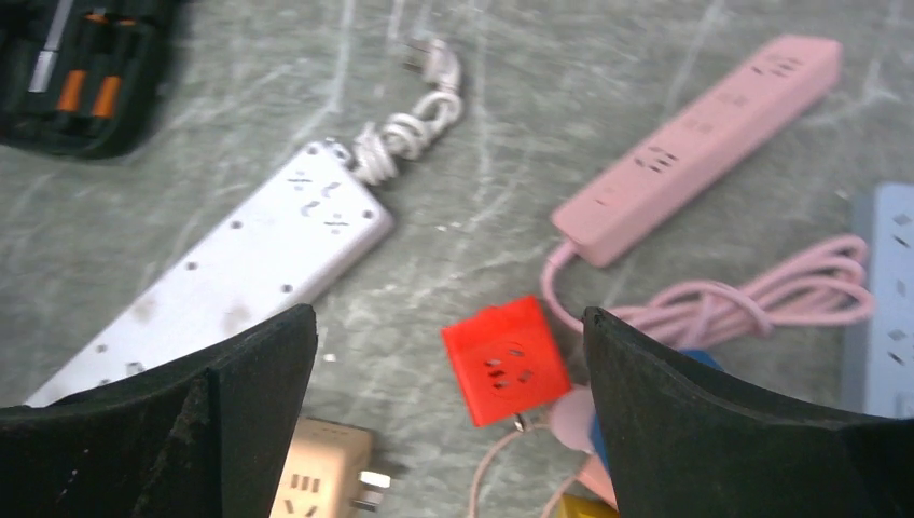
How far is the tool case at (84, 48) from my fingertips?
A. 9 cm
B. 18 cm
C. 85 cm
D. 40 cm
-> D
